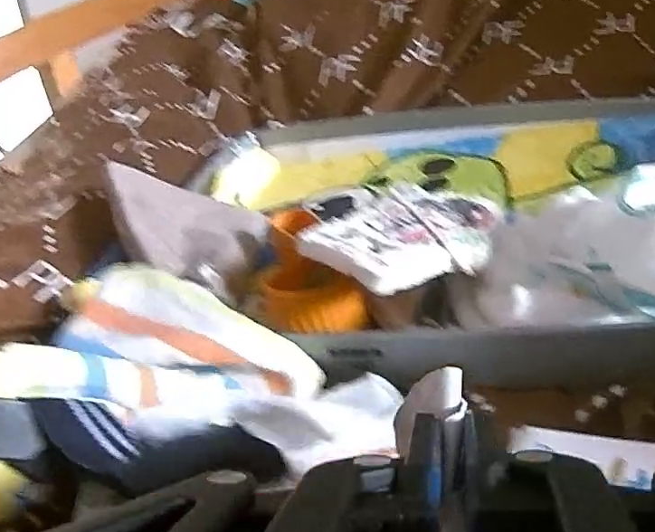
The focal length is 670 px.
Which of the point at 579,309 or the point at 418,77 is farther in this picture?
the point at 418,77

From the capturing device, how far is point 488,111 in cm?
45.8

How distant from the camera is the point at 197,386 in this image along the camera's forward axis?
234 mm

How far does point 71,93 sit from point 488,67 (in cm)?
47.7

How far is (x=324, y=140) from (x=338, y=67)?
97 mm

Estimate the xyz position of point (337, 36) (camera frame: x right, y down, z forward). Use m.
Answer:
(0.005, -0.209, 0.592)

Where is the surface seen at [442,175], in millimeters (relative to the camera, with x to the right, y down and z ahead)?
(77, -62, 449)

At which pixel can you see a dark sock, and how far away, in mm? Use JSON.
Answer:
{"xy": [115, 441], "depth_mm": 201}

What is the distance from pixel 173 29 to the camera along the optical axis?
0.829 meters

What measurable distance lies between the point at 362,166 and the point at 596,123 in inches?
6.74

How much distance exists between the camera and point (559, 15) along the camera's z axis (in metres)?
0.523

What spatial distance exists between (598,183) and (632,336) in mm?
192

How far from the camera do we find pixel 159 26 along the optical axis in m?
0.821

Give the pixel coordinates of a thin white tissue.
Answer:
(441, 391)

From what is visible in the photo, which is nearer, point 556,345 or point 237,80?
point 556,345

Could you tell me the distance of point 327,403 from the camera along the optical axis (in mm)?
249

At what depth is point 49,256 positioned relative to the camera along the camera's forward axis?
0.389 metres

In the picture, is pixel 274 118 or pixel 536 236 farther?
pixel 274 118

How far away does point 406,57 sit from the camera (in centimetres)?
53.7
